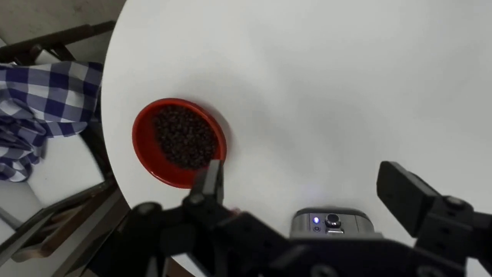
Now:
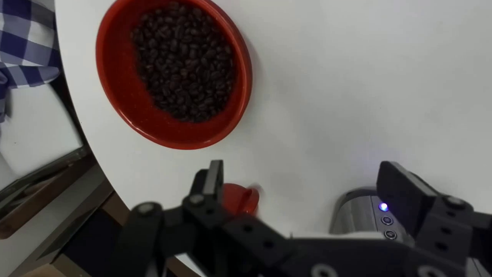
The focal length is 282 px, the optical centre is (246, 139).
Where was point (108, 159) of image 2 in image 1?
[133, 193]
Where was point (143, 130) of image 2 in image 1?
[158, 176]
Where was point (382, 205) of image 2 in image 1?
[315, 218]
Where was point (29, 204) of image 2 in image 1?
[62, 229]
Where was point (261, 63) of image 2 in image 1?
[233, 133]
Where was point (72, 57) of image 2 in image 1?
[111, 129]
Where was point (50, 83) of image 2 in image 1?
[80, 133]
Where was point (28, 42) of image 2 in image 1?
[65, 105]
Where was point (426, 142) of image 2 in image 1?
[337, 177]
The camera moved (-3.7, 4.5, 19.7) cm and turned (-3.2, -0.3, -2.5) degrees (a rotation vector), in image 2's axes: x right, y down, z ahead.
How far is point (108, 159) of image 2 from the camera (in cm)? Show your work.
Same point in image 1: (133, 193)
Lens distortion: small
With the camera's turn undone = (133, 193) rotated by (3.2, 0.3, 2.5) degrees = (134, 172)
Disparity in x = 134 − 108 = 26 px
Pixels from centre = 134 − 246 = -112 px
Depth = (focal length × move right − pixels from centre × move ahead) / disparity = (282 × (-3.7) − (-112) × 19.7) / 26 = (-1043.4 − (-2206.4)) / 26 = 1163 / 26 = 44.7 cm
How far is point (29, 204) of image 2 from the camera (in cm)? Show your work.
Same point in image 1: (62, 229)
Lens distortion: small
With the camera's turn undone = (62, 229) rotated by (3.2, 0.3, 2.5) degrees = (64, 204)
Disparity in x = 64 − 29 = 35 px
Pixels from centre = 64 − 246 = -182 px
Depth = (focal length × move right − pixels from centre × move ahead) / disparity = (282 × (-3.7) − (-182) × 19.7) / 35 = (-1043.4 − (-3585.4)) / 35 = 2542 / 35 = 72.6 cm
